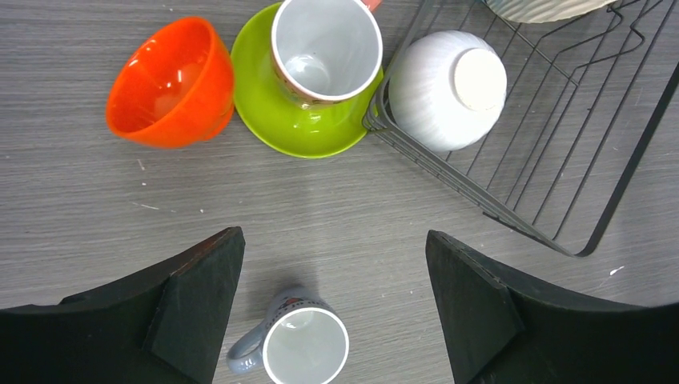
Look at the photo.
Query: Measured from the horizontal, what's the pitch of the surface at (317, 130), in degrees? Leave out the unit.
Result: 6
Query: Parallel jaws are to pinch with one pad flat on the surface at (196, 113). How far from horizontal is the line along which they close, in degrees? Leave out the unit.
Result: 30
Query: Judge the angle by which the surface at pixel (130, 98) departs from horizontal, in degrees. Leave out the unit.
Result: 26
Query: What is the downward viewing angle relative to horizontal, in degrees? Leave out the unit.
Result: 75
